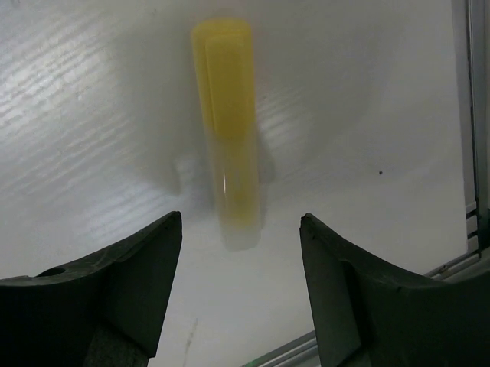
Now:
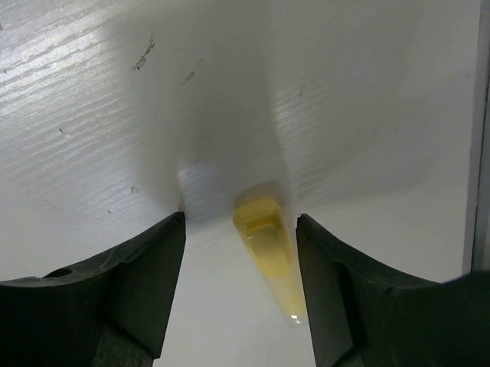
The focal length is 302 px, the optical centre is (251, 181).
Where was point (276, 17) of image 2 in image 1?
out of view
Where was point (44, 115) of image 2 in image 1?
out of view
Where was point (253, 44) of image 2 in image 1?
out of view
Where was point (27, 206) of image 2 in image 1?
out of view
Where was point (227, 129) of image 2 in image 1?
out of view
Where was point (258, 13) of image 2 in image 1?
out of view
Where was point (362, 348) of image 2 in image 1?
on the gripper
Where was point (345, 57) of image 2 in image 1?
out of view
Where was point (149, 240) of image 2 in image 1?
on the gripper
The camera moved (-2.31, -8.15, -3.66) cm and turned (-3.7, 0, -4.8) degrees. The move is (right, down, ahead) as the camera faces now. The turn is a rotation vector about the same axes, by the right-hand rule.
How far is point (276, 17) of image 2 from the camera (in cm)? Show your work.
In image 1: out of view, so can't triangulate
Depth by eye ≈ 10.2 cm
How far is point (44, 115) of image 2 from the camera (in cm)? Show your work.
In image 1: out of view, so can't triangulate
Depth by eye ≈ 10.8 cm
